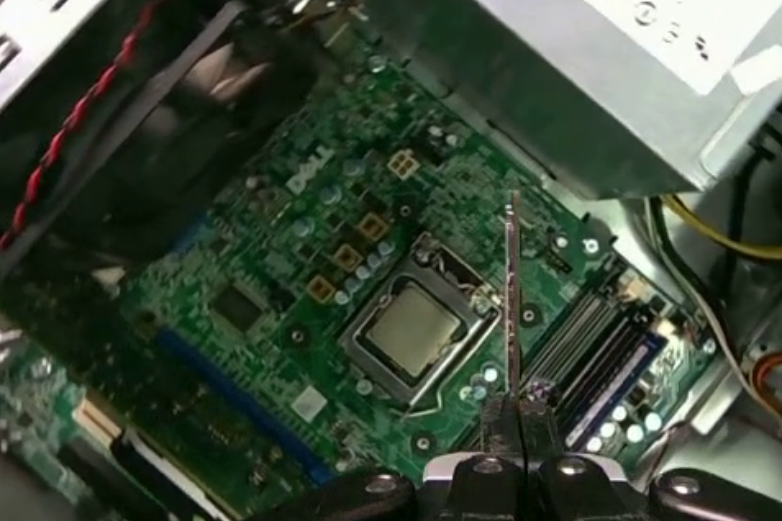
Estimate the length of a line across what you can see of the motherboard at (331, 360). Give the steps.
Actual size ≈ 18.3 cm
Edges: (193, 481), (538, 180)
Size in the image = √((538 - 193)² + (481 - 180)²) = 458 px
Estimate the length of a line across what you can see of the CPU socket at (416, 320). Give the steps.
Actual size ≈ 4.8 cm
Edges: (381, 288), (460, 360)
Size in the image = √((460 - 381)² + (360 - 288)²) = 107 px
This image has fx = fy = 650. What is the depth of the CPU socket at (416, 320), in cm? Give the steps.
Depth = focal length × actual size / size in the image = 650 × 4.8 / 107 = 29.2 cm
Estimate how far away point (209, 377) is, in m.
0.282
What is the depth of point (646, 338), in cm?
28.5
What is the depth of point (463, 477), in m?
0.111
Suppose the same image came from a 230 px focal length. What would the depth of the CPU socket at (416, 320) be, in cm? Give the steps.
Depth = focal length × actual size / size in the image = 230 × 4.8 / 107 = 10.3 cm
